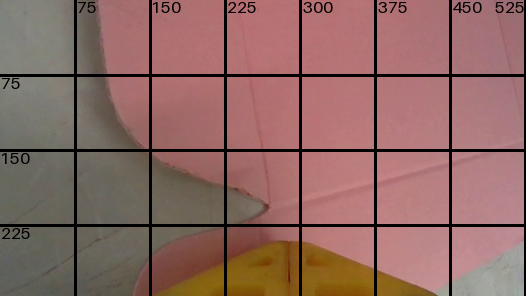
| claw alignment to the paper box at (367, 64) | Right by 3 cm, up by 3 cm. |
